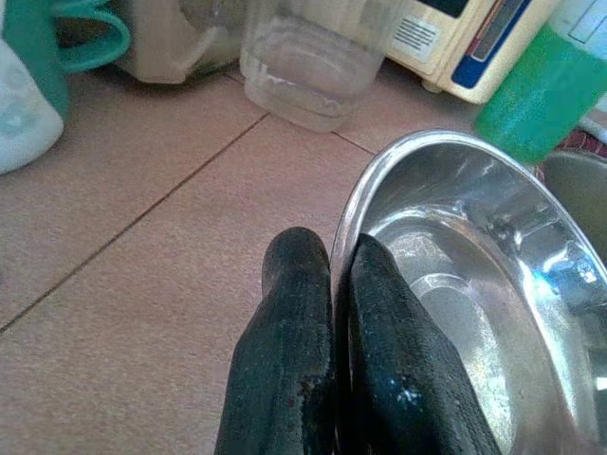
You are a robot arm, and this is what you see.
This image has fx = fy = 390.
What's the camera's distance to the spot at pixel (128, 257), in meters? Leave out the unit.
0.159

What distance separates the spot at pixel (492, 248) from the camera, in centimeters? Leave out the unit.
16.9

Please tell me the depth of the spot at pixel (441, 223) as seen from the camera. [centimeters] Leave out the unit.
16.1

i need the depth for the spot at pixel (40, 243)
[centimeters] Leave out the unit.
15.3

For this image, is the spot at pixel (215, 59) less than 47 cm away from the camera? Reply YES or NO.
YES

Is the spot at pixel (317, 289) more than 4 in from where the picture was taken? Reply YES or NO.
NO

